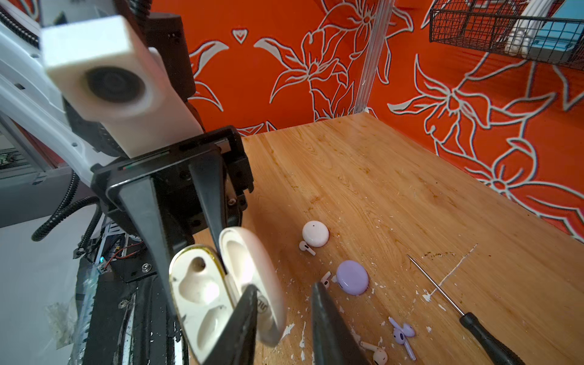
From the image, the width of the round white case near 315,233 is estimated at 49 mm.
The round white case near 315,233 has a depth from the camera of 377 mm.
